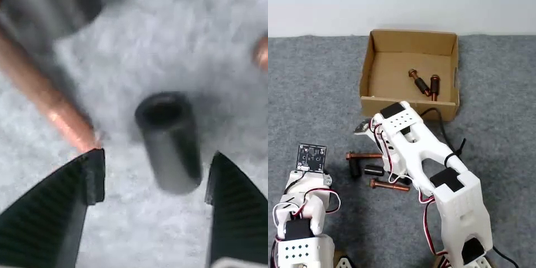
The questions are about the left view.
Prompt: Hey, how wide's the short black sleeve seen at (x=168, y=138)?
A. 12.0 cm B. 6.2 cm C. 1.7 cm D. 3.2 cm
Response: C. 1.7 cm

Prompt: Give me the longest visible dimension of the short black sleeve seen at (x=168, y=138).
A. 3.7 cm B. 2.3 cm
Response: A. 3.7 cm

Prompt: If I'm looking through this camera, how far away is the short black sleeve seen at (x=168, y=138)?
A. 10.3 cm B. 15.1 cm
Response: A. 10.3 cm

